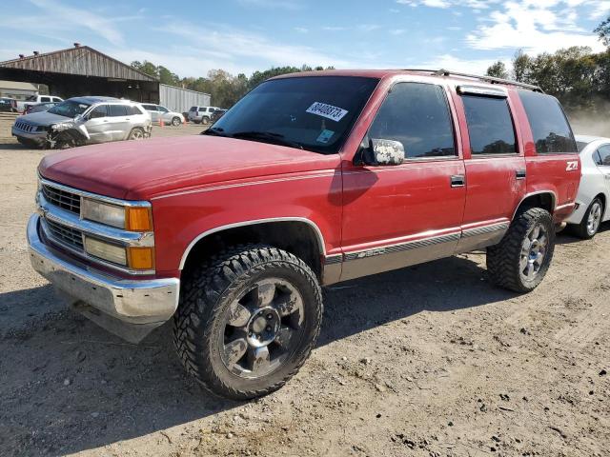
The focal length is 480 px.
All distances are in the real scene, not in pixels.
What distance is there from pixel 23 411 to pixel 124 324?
2.38ft

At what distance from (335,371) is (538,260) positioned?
2.91 metres

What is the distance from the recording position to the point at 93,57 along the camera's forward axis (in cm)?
3934

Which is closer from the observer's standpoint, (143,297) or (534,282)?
(143,297)

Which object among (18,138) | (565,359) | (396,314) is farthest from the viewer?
(18,138)

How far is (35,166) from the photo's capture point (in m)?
11.5

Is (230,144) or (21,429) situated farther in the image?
(230,144)

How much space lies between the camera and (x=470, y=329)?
4125mm

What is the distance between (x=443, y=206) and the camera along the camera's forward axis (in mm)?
3850

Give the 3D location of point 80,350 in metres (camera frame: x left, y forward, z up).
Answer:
(1.56, 3.36, -0.85)

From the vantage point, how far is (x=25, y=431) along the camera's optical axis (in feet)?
8.34

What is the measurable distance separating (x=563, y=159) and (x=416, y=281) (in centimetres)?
202

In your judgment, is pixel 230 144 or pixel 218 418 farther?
pixel 230 144

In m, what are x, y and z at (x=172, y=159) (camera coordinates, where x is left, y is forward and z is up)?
(0.77, 2.82, 0.40)

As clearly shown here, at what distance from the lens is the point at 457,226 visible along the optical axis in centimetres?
405

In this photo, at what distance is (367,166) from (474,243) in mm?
1617

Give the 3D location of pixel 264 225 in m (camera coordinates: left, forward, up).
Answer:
(0.26, 3.07, 0.02)

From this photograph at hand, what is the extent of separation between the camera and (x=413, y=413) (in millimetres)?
2926

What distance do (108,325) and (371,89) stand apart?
2356 millimetres

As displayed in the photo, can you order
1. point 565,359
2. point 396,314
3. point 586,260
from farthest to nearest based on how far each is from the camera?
point 586,260 → point 396,314 → point 565,359

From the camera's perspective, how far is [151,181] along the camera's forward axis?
8.11ft

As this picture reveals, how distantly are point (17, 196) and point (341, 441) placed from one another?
7525 mm

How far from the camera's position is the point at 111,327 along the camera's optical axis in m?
2.78
